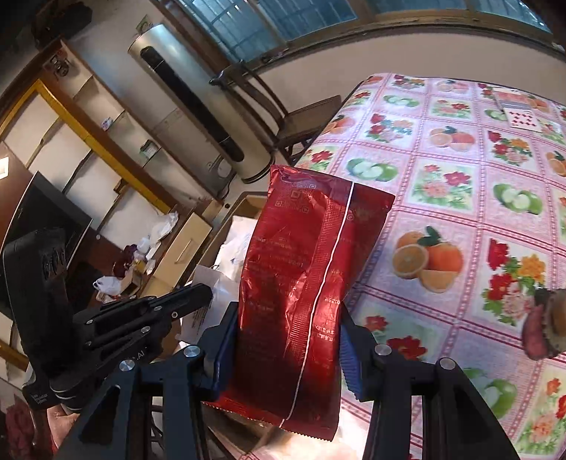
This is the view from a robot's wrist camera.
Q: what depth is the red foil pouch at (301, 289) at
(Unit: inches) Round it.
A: approx. 4in
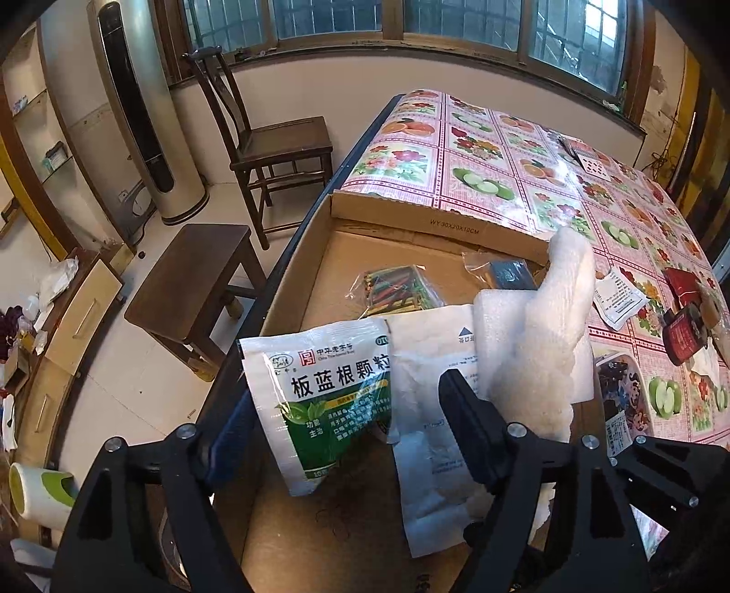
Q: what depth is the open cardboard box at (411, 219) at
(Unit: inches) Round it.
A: approx. 8in
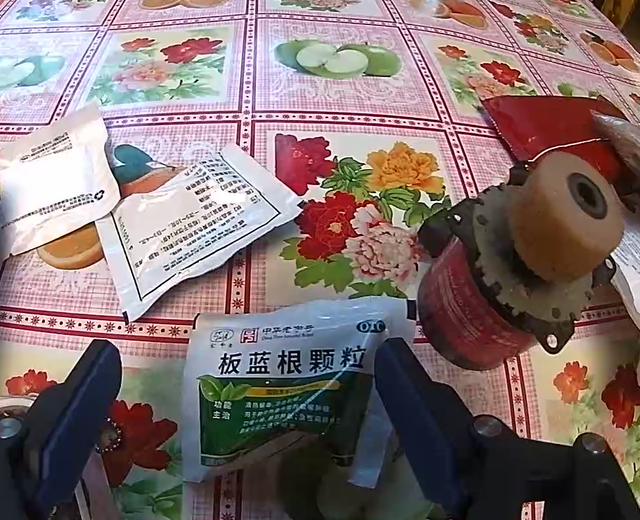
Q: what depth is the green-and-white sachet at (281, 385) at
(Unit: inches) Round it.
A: approx. 5in
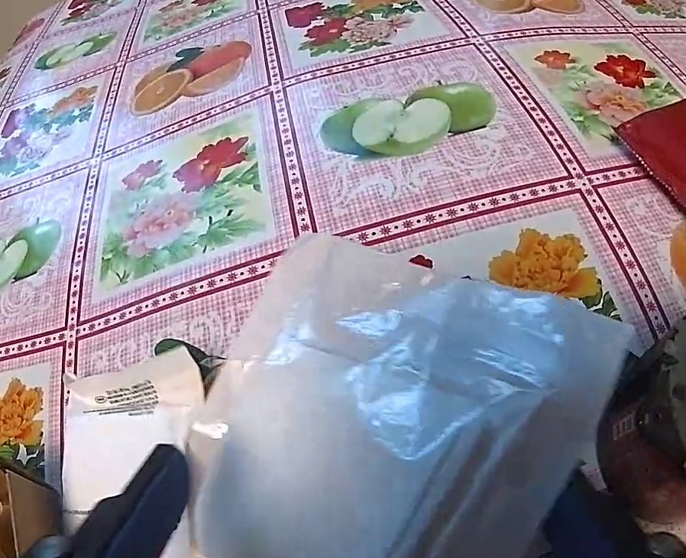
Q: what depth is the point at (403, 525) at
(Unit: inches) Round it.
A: approx. 3in
